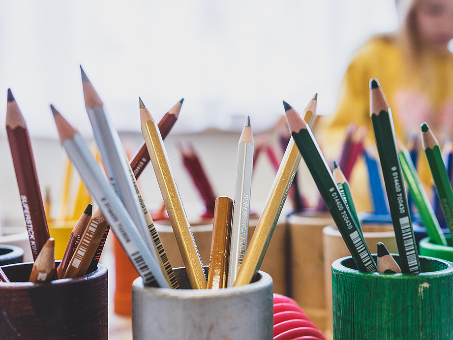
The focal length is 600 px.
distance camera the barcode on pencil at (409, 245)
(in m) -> Roughly 0.276 meters.
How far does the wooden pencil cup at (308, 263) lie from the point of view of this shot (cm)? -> Roughly 45.1 centimeters.
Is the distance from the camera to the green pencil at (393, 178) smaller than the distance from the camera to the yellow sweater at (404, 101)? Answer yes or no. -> Yes.
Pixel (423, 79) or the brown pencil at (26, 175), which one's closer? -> The brown pencil at (26, 175).
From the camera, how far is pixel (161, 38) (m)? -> Roughly 1.328 meters.
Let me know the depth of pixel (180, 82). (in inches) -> Roughly 52.5 inches.
